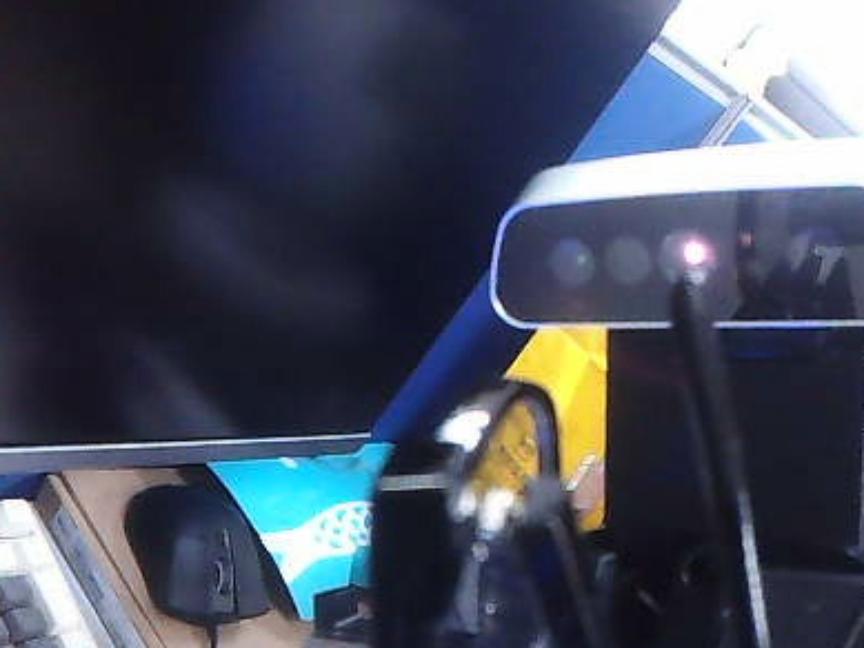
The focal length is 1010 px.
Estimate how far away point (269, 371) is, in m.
0.485
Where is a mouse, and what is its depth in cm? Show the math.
Location: (192, 540)
Endpoints: (143, 571), (255, 534)
Apparent size = sqrt((255 - 143)**2 + (571 - 534)**2) = 118 px
Actual size ~ 7.2 cm
Distance from the camera = focal length * actual size / apparent size = 1010 * 7.2 / 118 = 61.6 cm
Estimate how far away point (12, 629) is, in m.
0.519
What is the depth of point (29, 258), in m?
0.346
